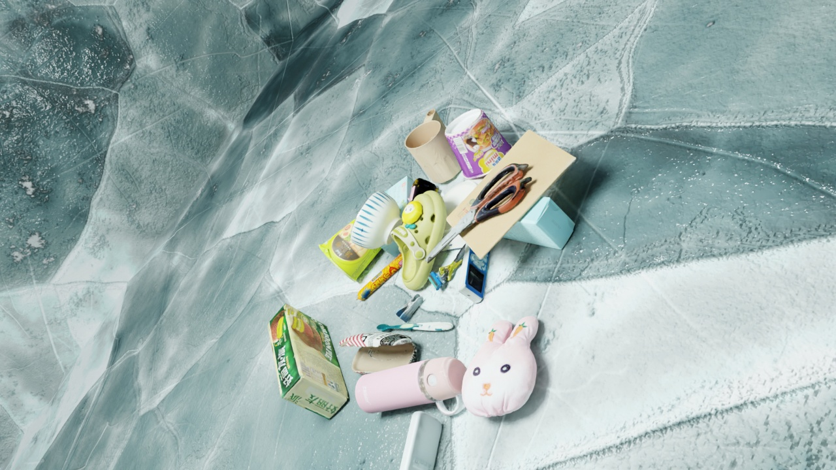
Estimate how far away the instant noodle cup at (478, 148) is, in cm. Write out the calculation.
Edge pixels: (453, 119), (492, 168)
Real size ≈ 11.9 cm
Size in pixels = √((492 − 453)² + (168 − 119)²) = 63 px
Focal length ≈ 600 px
Distance = focal length × real size ÷ size in pixels = 600 × 11.9 ÷ 63 = 113.3 cm
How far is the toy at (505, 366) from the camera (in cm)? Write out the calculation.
Edge pixels: (500, 320), (500, 416)
Real size ≈ 13.5 cm
Size in pixels = 416 − 320 = 96 px
Distance = focal length × real size ÷ size in pixels = 600 × 13.5 ÷ 96 = 84.4 cm
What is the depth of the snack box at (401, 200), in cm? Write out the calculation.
Edge pixels: (407, 176), (392, 257)
Real size ≈ 17.2 cm
Size in pixels = √((407 − 392)² + (257 − 176)²) = 82 px
Distance = focal length × real size ÷ size in pixels = 600 × 17.2 ÷ 82 = 125.9 cm
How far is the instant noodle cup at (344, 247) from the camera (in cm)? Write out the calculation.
Edge pixels: (334, 234), (365, 269)
Real size ≈ 10.0 cm
Size in pixels = √((365 − 334)² + (269 − 234)²) = 47 px
Distance = focal length × real size ÷ size in pixels = 600 × 10.0 ÷ 47 = 127.7 cm
